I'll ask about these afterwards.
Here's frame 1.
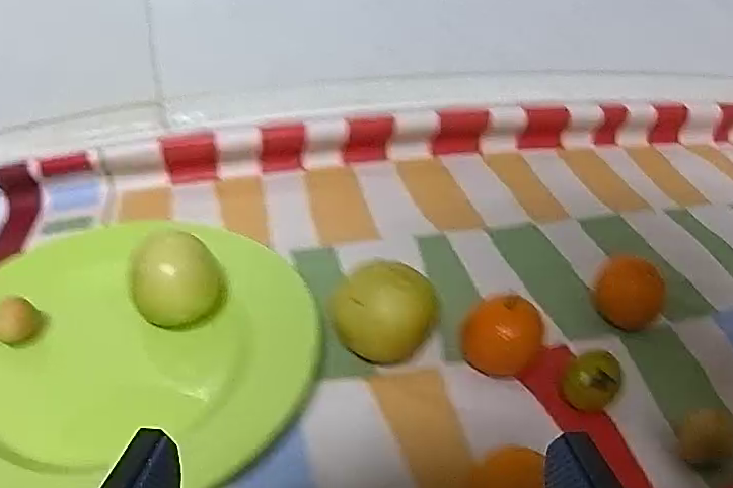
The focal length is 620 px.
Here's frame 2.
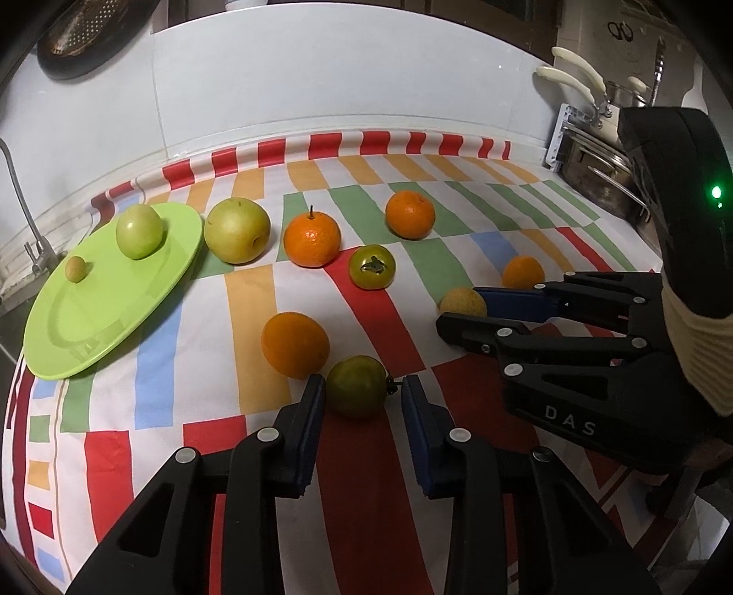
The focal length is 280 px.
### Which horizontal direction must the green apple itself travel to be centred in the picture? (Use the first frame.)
right

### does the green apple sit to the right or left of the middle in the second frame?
left

